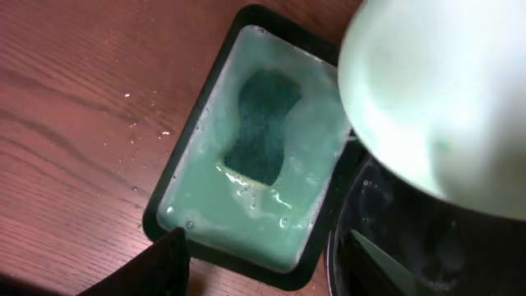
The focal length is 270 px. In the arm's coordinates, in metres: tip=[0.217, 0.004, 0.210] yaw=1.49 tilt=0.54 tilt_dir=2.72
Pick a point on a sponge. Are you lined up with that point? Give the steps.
Sponge: pixel (269, 93)
Going straight down, the gripper lands at: (226, 187)
Offset right in the picture ≈ 0.047 m
Offset up in the picture ≈ 0.110 m
Picture right, in the arm's axes = (cos(yaw), sin(yaw)) = (cos(1.49), sin(1.49)) = (0.081, 0.997)
Picture up, in the arm's axes = (-sin(yaw), cos(yaw)) = (-0.997, 0.081)
Move = offset right · picture right + offset up · picture up = 0.047 · (0.081, 0.997) + 0.110 · (-0.997, 0.081) = (-0.106, 0.056) m
Goal = tip + move = (0.217, 0.004) + (-0.106, 0.056) = (0.111, 0.060) m
Distance to move = √((-0.106)² + 0.056²) = 0.120 m
Lined up (within 0.02 m)? 0.120 ≥ 0.02, so no
